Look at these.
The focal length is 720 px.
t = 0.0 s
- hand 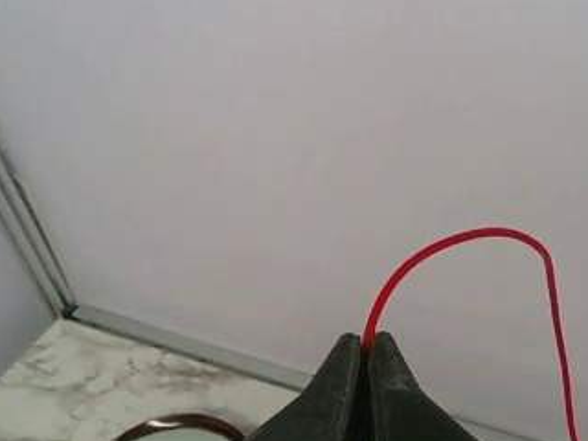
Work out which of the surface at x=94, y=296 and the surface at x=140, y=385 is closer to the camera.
the surface at x=140, y=385

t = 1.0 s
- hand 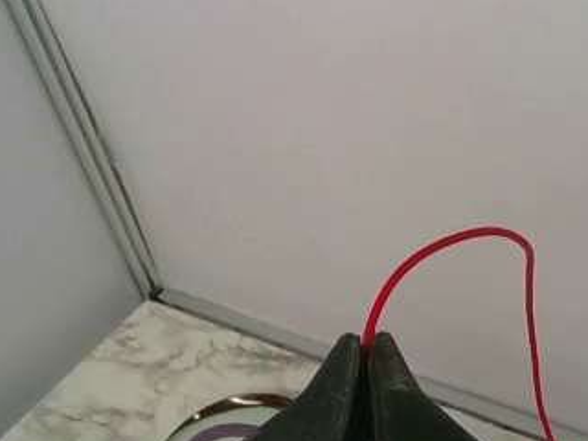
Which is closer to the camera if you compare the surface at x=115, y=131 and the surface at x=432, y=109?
the surface at x=432, y=109

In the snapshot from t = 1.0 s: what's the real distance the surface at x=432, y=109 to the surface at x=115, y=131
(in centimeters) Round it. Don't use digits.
forty-eight centimetres

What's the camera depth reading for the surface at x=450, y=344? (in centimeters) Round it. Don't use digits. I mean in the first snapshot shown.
seventy-three centimetres

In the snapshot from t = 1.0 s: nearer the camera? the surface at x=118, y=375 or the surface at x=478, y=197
the surface at x=478, y=197

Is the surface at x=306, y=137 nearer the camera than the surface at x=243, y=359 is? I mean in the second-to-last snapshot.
yes

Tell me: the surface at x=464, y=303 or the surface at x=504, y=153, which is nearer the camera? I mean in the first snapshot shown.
the surface at x=504, y=153

